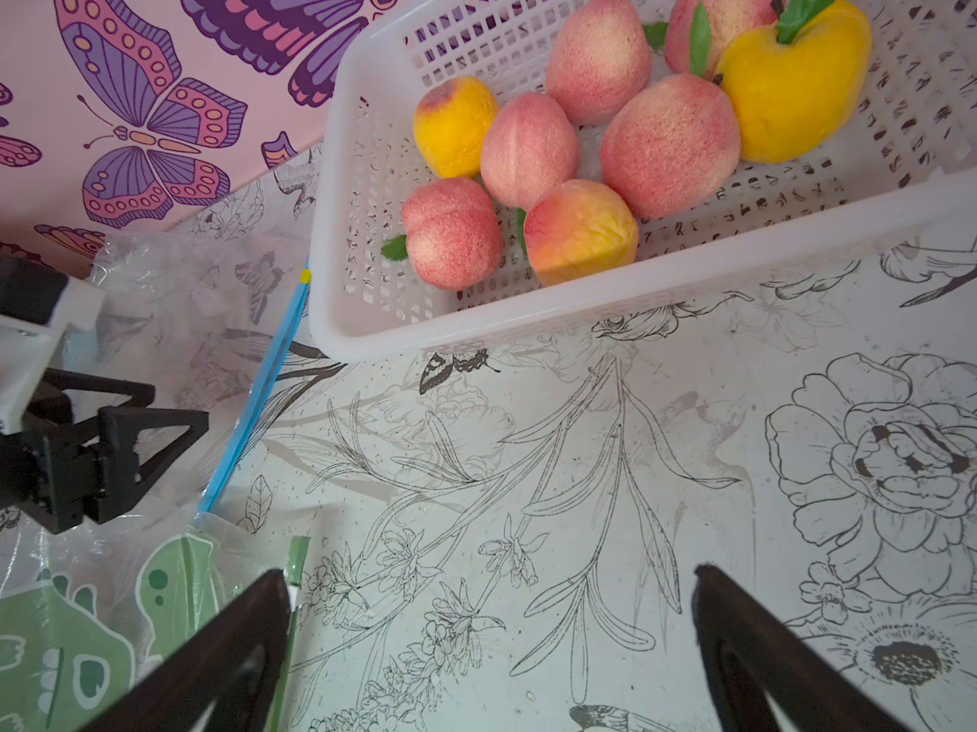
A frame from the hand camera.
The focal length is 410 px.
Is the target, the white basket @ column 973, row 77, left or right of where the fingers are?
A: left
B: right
B
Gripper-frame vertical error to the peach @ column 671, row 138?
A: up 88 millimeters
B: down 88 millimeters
A
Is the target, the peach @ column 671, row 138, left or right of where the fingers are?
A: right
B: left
A
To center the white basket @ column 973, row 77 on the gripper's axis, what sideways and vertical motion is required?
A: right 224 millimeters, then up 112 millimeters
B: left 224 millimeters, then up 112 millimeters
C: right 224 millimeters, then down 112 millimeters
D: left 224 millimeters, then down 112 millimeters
A
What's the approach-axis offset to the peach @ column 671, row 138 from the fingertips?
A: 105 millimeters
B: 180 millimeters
B
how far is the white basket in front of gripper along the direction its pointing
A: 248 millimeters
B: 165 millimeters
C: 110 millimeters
B
